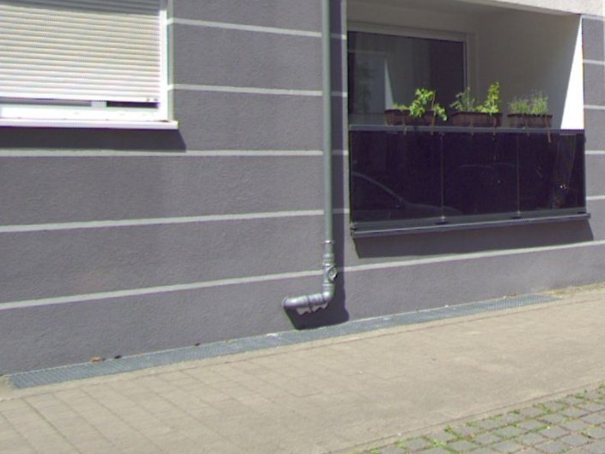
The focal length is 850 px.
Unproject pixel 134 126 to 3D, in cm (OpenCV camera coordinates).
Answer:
(-122, -74, 687)

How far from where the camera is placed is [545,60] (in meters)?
9.71

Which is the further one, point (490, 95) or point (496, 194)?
point (490, 95)

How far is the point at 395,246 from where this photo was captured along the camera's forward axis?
7.99 meters

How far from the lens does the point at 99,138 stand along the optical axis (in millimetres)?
6746

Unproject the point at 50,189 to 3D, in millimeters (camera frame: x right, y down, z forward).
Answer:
(-1729, -277, 6614)

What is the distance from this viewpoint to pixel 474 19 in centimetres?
1072

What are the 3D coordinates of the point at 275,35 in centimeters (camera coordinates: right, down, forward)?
(-22, -155, 736)

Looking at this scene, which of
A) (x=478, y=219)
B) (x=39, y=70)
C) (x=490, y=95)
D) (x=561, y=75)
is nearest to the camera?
(x=39, y=70)

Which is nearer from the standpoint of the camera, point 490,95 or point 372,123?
point 372,123

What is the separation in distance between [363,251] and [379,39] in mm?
5418

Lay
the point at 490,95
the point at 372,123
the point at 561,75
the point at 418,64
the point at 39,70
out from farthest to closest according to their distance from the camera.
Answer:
the point at 418,64, the point at 490,95, the point at 561,75, the point at 372,123, the point at 39,70

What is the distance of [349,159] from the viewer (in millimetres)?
7727

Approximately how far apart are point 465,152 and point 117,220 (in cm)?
335

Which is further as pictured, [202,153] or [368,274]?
[368,274]

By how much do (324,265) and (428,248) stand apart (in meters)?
1.12

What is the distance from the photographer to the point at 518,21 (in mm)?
10093

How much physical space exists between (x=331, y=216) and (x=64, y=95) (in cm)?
226

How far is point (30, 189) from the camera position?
258 inches

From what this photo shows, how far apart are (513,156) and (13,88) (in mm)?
4727

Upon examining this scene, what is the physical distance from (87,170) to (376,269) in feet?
8.61

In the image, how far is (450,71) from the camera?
11433 millimetres

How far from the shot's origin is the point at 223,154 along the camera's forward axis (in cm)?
718
